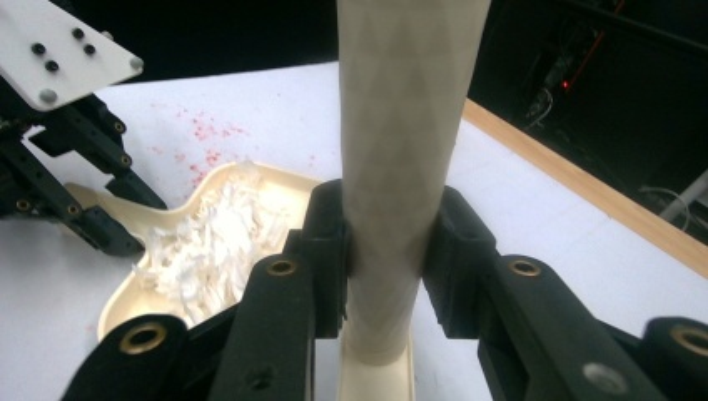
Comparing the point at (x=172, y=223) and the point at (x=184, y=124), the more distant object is the point at (x=184, y=124).
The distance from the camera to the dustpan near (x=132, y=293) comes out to 21 centimeters.
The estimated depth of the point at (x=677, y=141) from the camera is 135 centimeters.
